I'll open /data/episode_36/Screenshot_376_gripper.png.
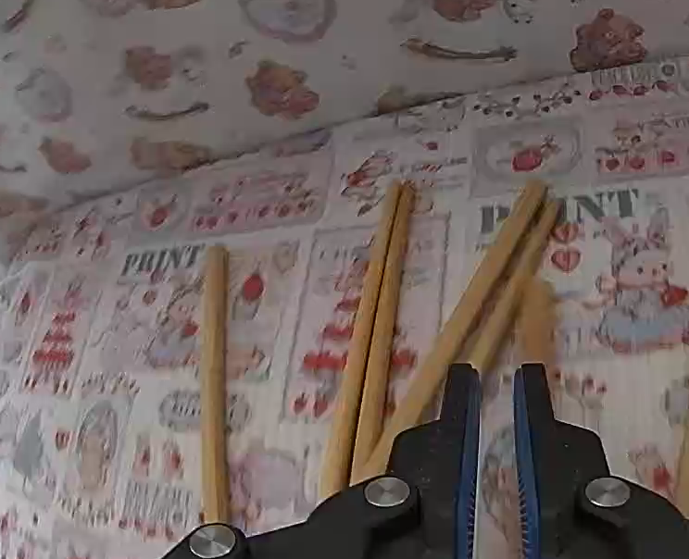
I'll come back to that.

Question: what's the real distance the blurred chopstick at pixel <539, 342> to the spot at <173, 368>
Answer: 141 millimeters.

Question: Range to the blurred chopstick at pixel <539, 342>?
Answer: 156 millimeters.

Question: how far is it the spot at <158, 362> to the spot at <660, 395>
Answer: 184 millimeters.

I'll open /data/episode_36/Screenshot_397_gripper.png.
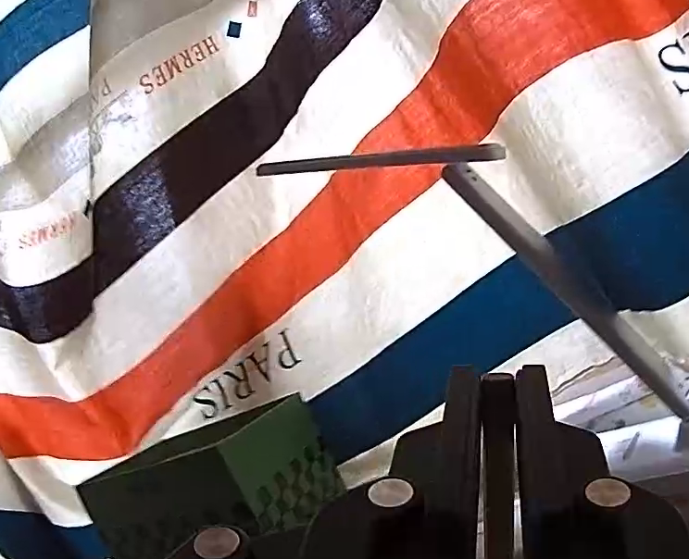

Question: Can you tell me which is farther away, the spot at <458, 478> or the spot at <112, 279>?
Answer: The spot at <112, 279>.

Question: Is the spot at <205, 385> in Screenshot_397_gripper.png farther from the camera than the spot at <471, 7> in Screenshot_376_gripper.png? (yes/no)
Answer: Yes.

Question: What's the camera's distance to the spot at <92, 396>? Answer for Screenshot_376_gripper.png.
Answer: 234 millimeters.

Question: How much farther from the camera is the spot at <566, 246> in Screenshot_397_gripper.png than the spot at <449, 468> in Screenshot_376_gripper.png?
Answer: 247 millimeters.

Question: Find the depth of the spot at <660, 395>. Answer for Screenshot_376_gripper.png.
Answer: 132 millimeters.

